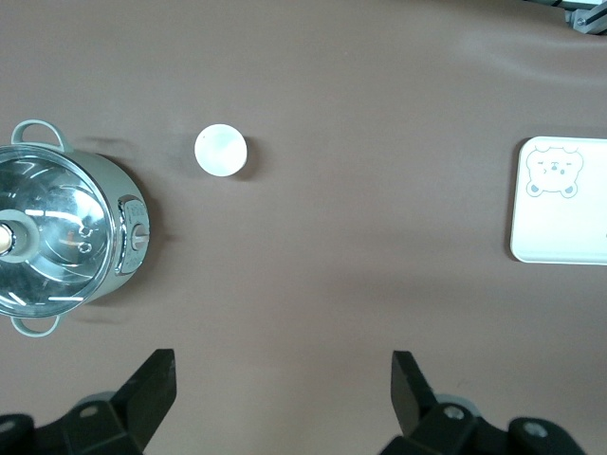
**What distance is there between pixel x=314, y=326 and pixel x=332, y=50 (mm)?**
About 479 mm.

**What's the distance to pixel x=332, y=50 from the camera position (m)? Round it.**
About 0.61 m.

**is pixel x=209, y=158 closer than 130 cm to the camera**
Yes.

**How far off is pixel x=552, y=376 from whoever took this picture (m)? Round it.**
About 0.69 m.

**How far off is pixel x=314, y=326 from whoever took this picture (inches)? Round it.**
About 26 in.

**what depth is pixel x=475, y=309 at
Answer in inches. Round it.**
About 26 in.

